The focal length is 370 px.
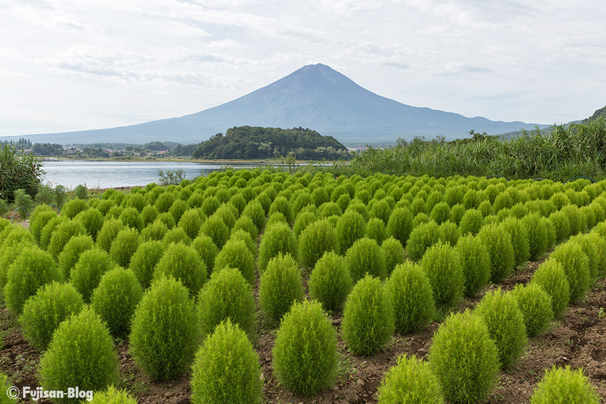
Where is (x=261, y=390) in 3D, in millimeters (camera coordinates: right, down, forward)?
(-362, 1647, 3212)

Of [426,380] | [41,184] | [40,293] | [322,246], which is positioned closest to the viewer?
[426,380]

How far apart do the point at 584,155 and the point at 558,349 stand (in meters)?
15.3

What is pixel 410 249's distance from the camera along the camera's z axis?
6.64 meters

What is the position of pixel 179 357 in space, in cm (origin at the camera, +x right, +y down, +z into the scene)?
(-124, 157, 373)

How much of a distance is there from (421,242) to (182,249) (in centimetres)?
401

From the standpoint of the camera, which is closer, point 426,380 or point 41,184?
point 426,380

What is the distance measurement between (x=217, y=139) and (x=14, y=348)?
40.1 m

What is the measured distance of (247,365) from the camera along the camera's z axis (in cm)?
300

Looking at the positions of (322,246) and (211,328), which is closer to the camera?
(211,328)

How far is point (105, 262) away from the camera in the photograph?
542 centimetres

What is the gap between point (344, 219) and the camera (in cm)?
724

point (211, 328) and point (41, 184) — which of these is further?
point (41, 184)

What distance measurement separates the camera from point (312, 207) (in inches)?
354

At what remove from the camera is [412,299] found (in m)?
4.40

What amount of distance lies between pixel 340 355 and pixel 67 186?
1795cm

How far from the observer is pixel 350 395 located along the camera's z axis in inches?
137

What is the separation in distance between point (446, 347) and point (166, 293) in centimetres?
271

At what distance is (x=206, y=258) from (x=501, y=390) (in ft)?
14.9

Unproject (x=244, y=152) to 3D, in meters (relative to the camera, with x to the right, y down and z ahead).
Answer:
(-6.15, -5.22, 38.57)

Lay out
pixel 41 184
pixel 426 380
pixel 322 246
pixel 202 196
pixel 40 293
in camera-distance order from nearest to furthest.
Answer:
pixel 426 380 < pixel 40 293 < pixel 322 246 < pixel 202 196 < pixel 41 184

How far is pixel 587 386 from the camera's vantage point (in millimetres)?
2668

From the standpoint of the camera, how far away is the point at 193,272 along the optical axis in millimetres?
5272
